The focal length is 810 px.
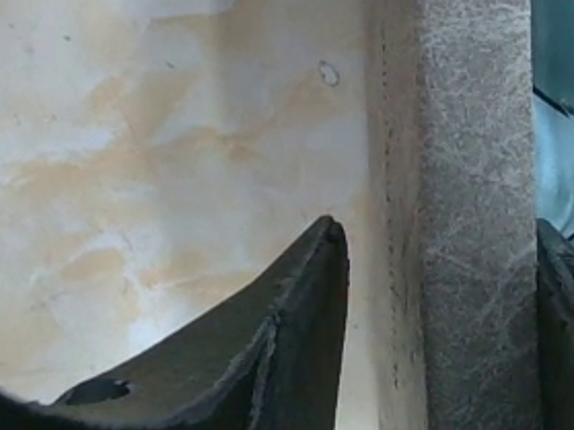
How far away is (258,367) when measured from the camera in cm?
8.7

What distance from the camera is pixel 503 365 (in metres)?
0.114

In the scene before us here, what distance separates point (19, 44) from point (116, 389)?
130 mm

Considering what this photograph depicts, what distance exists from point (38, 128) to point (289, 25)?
0.061m

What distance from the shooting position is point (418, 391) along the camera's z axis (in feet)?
0.395

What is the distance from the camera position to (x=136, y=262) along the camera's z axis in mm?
196

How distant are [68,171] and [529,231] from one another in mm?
117

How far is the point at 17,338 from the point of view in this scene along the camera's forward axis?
0.197m

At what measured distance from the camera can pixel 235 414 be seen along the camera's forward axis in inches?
3.00

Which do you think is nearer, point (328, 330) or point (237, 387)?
point (237, 387)

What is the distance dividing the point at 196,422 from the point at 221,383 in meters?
0.015

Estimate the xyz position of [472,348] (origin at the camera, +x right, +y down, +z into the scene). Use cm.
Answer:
(2.6, 1.9, 11.4)

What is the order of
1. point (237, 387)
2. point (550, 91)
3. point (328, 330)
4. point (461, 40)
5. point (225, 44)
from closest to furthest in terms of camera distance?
point (237, 387) → point (461, 40) → point (328, 330) → point (550, 91) → point (225, 44)

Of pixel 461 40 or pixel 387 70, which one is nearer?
pixel 461 40

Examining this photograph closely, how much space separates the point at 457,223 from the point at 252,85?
9.1cm

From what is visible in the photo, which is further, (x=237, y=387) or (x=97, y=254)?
(x=97, y=254)

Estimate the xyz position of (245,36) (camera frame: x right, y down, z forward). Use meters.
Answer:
(-0.009, -0.042, 0.190)

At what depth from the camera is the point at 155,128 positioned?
0.630 ft

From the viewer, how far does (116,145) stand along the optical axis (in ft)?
0.631

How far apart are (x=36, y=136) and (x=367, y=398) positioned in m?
0.099

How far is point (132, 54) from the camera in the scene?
0.623 ft

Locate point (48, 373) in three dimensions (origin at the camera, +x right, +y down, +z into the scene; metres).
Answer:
(-0.053, 0.035, 0.198)

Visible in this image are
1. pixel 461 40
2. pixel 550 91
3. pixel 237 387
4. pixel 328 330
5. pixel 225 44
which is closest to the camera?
pixel 237 387
